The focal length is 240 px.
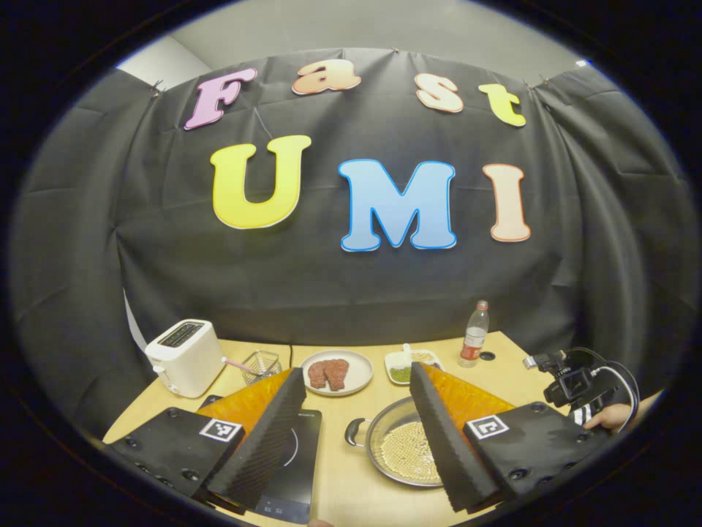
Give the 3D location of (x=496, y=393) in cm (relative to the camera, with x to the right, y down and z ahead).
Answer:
(38.7, 38.8, 43.5)

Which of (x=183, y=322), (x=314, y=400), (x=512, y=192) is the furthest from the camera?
(x=512, y=192)

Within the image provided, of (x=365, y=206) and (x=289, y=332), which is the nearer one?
(x=365, y=206)

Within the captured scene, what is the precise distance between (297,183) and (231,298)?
1.624 feet

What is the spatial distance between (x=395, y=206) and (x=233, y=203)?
512mm

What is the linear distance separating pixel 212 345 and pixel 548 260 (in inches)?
49.42

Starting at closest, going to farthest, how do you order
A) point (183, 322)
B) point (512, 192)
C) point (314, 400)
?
point (314, 400) → point (183, 322) → point (512, 192)

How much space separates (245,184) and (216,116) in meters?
0.402

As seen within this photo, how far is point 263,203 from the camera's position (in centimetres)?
67.4

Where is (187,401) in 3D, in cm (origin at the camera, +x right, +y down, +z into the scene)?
(-45.3, 42.8, 41.1)

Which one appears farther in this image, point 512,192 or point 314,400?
point 512,192

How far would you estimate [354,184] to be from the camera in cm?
66.3

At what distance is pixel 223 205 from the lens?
660 mm

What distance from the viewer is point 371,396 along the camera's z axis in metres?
0.513

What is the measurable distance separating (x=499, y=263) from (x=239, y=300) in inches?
36.44

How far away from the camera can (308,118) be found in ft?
2.060

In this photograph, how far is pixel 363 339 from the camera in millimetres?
773

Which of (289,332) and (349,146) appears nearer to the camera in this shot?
(349,146)

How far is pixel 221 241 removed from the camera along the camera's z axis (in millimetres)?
685

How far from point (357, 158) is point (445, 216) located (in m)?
0.344

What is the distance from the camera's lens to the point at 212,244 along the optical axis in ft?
2.252

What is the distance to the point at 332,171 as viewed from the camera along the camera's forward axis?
665 mm

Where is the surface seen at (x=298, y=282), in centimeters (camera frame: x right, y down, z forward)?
(-16.7, 7.0, 72.9)
